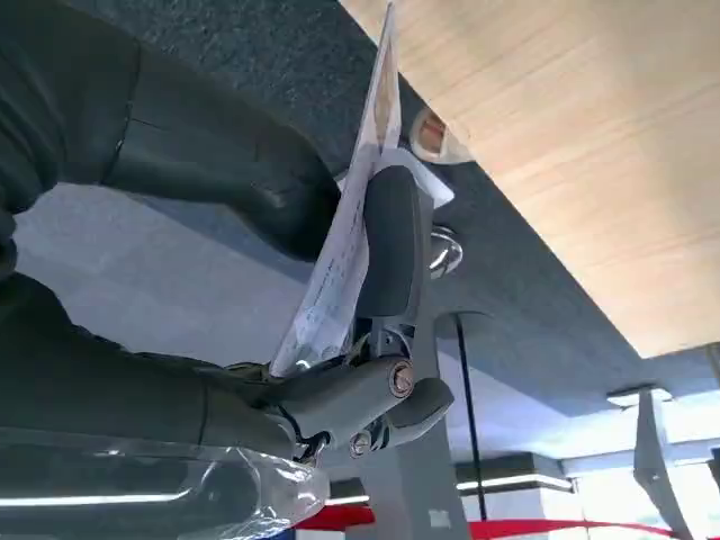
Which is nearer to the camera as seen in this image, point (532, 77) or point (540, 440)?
point (532, 77)

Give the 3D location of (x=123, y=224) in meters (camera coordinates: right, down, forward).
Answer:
(-0.721, -0.139, 1.464)

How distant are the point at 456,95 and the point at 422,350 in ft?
3.125

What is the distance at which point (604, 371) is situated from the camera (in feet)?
9.218

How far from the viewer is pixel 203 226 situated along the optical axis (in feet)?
4.894

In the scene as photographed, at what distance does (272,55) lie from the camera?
3.325ft

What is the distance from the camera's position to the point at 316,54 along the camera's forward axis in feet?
3.342

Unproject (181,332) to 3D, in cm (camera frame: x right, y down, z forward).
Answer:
(-78.1, 27.4, 211.1)

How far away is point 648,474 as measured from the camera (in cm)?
289.6

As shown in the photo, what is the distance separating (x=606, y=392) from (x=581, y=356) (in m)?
0.776

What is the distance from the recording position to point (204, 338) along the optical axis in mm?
2167

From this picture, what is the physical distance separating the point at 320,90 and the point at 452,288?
1.034 meters

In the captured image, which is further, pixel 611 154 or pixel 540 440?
pixel 540 440

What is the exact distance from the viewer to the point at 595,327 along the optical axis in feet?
7.453

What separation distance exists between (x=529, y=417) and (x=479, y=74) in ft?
12.464

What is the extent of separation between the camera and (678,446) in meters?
4.595

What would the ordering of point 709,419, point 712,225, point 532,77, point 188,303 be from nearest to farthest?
point 532,77 → point 712,225 → point 188,303 → point 709,419
